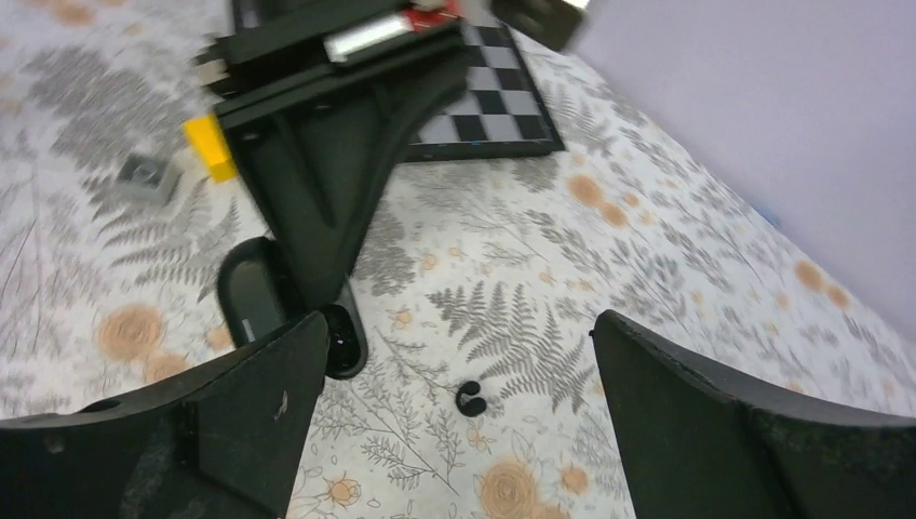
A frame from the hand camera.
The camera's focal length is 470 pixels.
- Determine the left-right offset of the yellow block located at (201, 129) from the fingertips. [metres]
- Left by 0.215 metres.
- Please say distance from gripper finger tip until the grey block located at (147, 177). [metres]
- 0.327 metres.
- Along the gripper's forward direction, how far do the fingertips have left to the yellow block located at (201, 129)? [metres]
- 0.249 metres.
